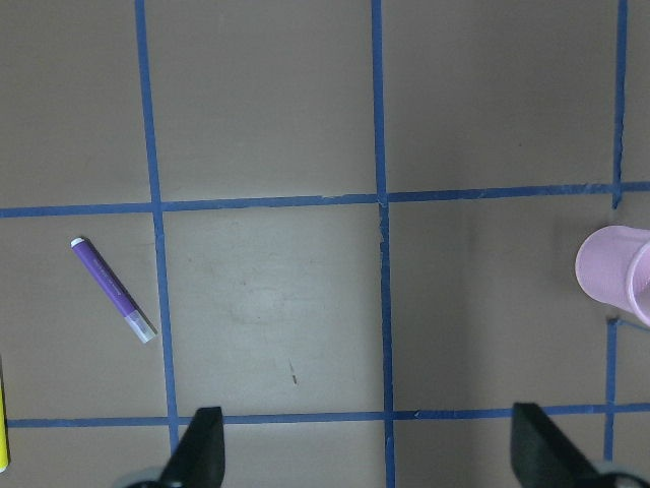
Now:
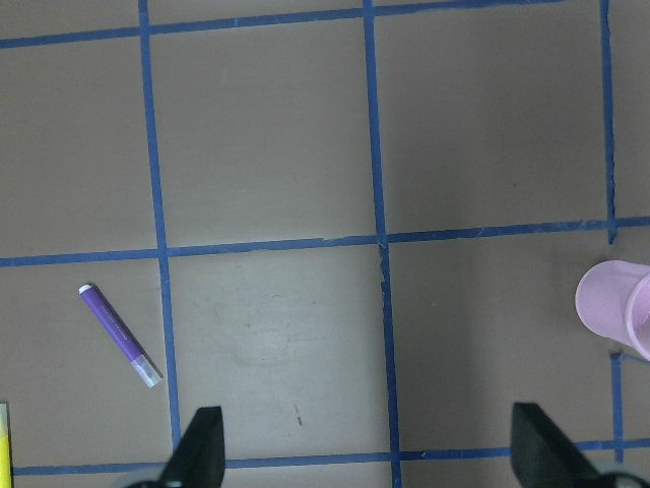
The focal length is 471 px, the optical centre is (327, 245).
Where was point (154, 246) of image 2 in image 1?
[148, 200]
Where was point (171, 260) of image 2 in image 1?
[165, 215]
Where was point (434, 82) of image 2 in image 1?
[441, 35]
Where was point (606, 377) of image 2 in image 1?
[602, 342]
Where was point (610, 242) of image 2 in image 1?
[614, 207]
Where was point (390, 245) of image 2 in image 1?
[390, 204]
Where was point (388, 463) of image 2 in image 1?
[381, 421]
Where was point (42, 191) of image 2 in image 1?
[31, 140]
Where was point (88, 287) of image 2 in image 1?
[81, 240]
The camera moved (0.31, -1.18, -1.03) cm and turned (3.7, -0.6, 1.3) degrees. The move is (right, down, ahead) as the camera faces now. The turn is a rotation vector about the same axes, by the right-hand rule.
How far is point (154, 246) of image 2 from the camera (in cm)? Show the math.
In image 1: (148, 200)
Lens distortion: small
Corrected for the turn = (148, 200) rotated by (-3.7, 0.6, -1.3) degrees = (154, 235)
Parallax in y = 235 - 246 = -11 px
Pixels from centre = 235 - 245 = -10 px
Depth = (focal length × move down - pixels from centre × move ahead) / parallax = (471 × (-1.18) - (-10) × (-1.03)) / (-11) = (-555.78 - 10.3) / (-11) = -566.08 / (-11) = 51.5 cm
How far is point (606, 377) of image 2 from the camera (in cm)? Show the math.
In image 1: (602, 342)
Lens distortion: small
Corrected for the turn = (602, 342) rotated by (-3.7, 0.6, -1.3) degrees = (615, 368)
Parallax in x = 615 - 606 = 9 px, too small to triangulate
Depth ≈ 50.4 cm
